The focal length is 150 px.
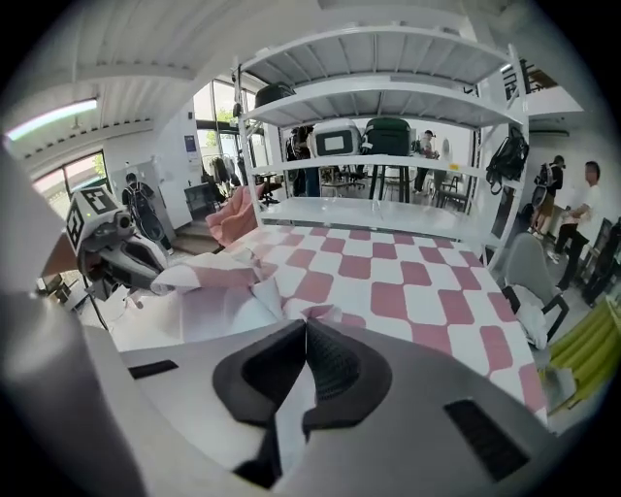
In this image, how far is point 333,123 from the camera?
2.525 ft

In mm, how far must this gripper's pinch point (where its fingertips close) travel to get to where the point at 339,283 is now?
200

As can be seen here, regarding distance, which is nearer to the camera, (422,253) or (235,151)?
(422,253)

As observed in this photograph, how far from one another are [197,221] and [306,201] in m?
2.981

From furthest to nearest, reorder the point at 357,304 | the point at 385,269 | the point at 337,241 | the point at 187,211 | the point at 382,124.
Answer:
the point at 187,211
the point at 382,124
the point at 337,241
the point at 385,269
the point at 357,304

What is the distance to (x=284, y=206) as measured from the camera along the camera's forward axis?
1.369 meters

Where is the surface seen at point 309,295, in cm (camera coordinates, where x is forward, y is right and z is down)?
(27.3, 0.2, 9.6)

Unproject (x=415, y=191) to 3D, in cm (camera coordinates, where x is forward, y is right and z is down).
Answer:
(336.5, 296.3, -148.5)

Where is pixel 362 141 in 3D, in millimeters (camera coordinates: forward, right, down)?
(796, 351, -673)

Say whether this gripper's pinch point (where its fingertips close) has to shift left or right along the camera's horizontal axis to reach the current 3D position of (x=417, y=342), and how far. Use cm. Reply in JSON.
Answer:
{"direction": "right", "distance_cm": 16.8}

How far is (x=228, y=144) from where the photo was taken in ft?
13.806

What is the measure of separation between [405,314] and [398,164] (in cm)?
81.8

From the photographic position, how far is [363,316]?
219mm

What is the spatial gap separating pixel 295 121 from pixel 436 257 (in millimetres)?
1560

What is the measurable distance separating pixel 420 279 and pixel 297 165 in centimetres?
93.7

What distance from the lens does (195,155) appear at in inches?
119.64

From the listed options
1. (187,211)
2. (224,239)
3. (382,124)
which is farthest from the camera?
(187,211)

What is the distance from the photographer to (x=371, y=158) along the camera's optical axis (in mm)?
730

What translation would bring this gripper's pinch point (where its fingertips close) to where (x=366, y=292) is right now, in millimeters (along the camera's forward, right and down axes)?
(156, 119, 37)

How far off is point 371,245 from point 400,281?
0.158m

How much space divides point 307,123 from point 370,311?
5.362 ft

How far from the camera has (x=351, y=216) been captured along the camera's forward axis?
39.84 inches

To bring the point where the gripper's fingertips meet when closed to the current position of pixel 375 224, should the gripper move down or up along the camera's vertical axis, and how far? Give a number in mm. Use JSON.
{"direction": "up", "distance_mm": 192}

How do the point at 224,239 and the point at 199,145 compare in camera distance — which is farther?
the point at 199,145

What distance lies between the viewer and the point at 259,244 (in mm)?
482

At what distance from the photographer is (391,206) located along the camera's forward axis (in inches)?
46.58

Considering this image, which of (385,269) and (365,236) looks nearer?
(385,269)
